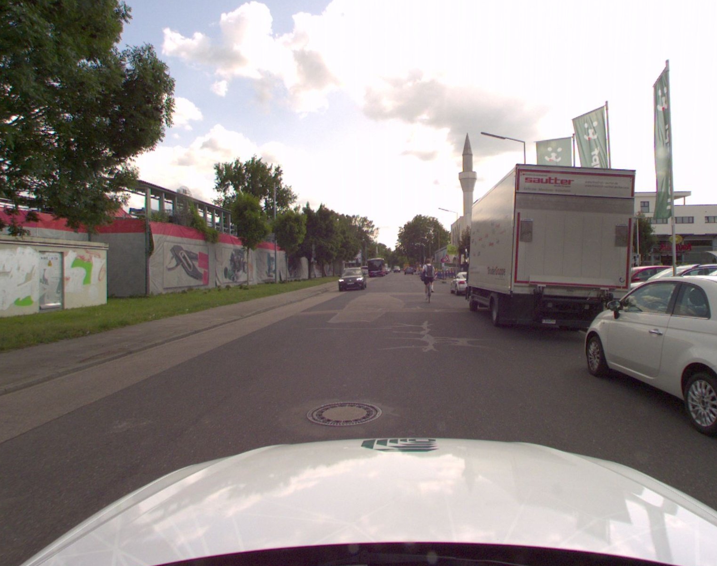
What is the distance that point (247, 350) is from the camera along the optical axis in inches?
349

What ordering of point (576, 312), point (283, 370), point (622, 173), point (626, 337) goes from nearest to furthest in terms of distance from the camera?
point (626, 337) → point (283, 370) → point (622, 173) → point (576, 312)

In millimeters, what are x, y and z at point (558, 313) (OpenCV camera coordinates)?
(4654, 702, 10194)

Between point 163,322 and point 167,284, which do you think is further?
point 167,284

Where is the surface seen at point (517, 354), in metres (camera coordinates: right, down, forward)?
(2.79, 1.23, 7.77)

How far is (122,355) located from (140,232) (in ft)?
54.9

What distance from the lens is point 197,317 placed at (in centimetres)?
1654

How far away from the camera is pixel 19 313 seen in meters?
16.7

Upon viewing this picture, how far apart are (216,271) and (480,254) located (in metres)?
24.4

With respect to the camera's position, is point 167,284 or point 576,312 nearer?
point 576,312

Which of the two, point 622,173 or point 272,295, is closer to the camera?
point 622,173

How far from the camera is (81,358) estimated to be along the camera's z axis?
9.29 metres

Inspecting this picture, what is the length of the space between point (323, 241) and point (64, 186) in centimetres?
4255

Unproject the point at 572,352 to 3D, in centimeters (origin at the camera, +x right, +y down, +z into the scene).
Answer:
(392, 124, 806)

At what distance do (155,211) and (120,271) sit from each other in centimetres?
367

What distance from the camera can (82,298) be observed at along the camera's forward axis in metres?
19.9

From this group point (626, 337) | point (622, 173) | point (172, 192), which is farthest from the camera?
point (172, 192)

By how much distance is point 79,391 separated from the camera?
6.66 m

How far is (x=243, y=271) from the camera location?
38503 mm

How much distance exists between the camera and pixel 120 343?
11.0 meters

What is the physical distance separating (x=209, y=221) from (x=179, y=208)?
296 inches

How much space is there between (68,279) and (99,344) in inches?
393

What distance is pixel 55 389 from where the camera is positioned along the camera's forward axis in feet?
22.8
